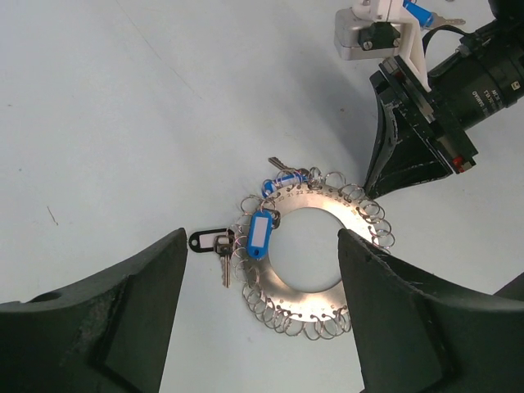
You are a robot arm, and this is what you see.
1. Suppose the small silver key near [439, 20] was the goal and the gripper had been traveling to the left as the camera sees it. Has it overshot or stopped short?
overshot
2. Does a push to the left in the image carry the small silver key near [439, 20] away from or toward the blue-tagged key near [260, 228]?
toward
